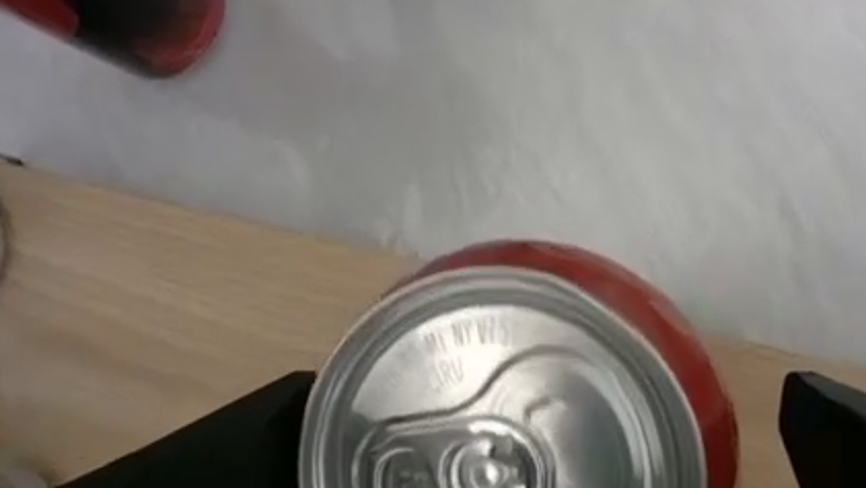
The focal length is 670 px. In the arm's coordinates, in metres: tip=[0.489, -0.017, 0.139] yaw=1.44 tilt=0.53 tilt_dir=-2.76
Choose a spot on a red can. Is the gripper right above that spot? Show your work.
Red can: pixel (511, 451)
Where the gripper would land: (546, 398)
Gap right in the image ≈ 0.002 m
Gap up in the image ≈ -0.005 m
Image right, in the arm's axes = (cos(yaw), sin(yaw)) = (cos(1.44), sin(1.44)) = (0.130, 0.991)
Image up, in the arm's axes = (-sin(yaw), cos(yaw)) = (-0.991, 0.130)
Move = gap right * image right + gap up * image up = 0.002 * (0.130, 0.991) + (-0.005) * (-0.991, 0.130) = (0.005, 0.001) m
New position = tip + move = (0.489, -0.017) + (0.005, 0.001) = (0.494, -0.016) m
Length of the move = sqrt(0.005^2 + 0.001^2) = 0.005 m
Lined up (within 0.02 m)? 0.005 < 0.02, so yes
